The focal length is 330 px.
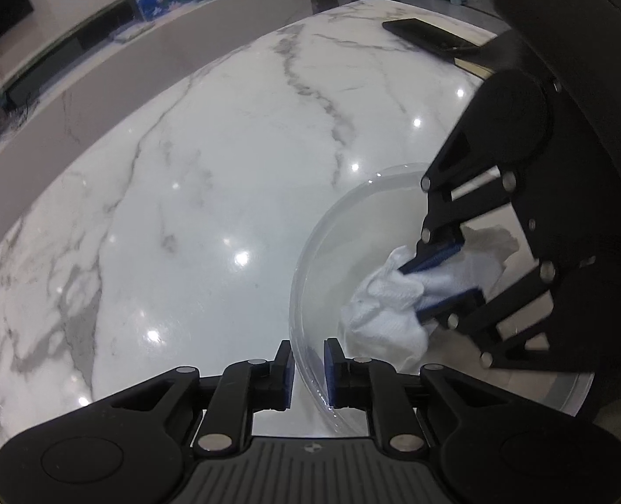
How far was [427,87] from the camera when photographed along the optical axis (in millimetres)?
273

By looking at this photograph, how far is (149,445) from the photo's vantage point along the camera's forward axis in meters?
0.052

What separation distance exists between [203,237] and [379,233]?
0.379 ft

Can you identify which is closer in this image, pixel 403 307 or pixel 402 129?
pixel 403 307

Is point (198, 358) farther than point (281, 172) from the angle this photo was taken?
No

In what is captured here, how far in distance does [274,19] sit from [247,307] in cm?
127.9

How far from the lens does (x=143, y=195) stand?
9.67 inches

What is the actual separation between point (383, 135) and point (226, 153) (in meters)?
0.126

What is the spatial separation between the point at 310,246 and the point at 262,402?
113 millimetres

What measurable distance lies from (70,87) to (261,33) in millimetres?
724

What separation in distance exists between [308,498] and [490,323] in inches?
4.02

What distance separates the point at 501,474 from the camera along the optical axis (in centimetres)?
4.1

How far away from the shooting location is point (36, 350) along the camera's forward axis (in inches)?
7.34

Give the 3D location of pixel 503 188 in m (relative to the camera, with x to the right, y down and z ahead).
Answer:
(0.071, -0.024, 0.104)

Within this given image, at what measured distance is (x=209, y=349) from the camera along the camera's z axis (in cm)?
17.5

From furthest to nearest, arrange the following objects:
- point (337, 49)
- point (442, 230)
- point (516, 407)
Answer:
1. point (337, 49)
2. point (442, 230)
3. point (516, 407)

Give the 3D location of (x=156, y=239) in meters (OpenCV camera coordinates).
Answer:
(-0.111, -0.010, 0.220)

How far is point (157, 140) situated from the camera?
28.3 cm

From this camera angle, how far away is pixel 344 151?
0.237 meters

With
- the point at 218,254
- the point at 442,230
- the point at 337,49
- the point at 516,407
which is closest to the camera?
the point at 516,407

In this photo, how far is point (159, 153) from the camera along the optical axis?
271 mm

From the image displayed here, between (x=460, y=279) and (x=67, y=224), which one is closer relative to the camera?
(x=460, y=279)

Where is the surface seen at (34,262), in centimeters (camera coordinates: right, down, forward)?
(-26.7, 0.5, 23.4)
